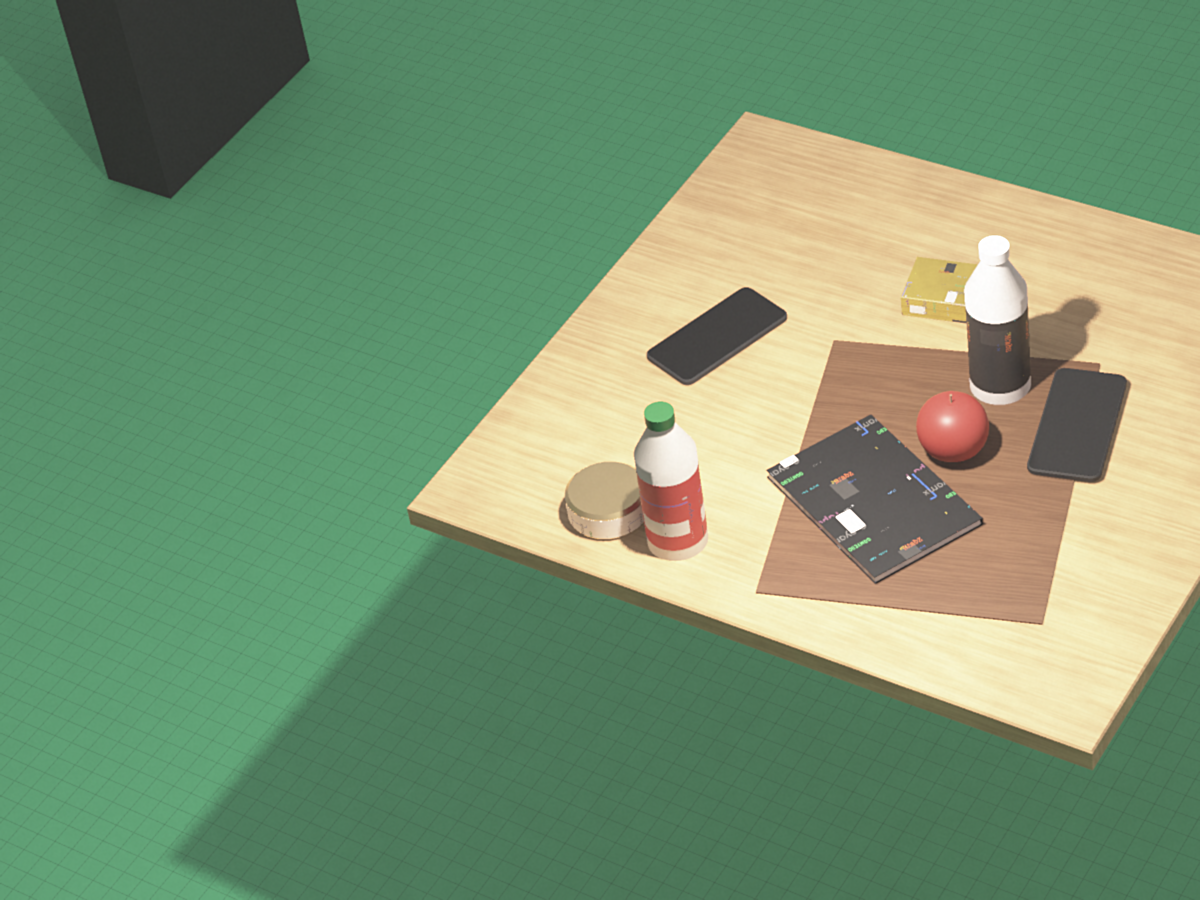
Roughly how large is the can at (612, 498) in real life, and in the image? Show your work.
Real size ≈ 7.4 cm
Endpoints: (567, 506), (639, 494)
Size in pixels = √((639 - 567)² + (506 - 494)²) = 73 px
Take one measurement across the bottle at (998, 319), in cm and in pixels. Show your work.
Real size ≈ 6.2 cm
Endpoints: (966, 321), (1028, 319)
Size in pixels = √((1028 - 966)² + (321 - 319)²) = 62 px
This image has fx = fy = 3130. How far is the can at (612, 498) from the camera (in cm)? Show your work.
Depth = focal length × real size / size in pixels = 3130 × 7.4 / 73 = 317.3 cm
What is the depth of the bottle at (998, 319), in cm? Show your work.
Depth = focal length × real size / size in pixels = 3130 × 6.2 / 62 = 313.0 cm
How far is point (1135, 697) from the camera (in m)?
2.97
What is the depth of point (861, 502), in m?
3.15
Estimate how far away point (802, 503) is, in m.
3.16
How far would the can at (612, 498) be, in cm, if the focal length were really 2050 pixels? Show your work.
Depth = focal length × real size / size in pixels = 2050 × 7.4 / 73 = 207.8 cm
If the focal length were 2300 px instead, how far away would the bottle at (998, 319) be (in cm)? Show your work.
Depth = focal length × real size / size in pixels = 2300 × 6.2 / 62 = 230.0 cm
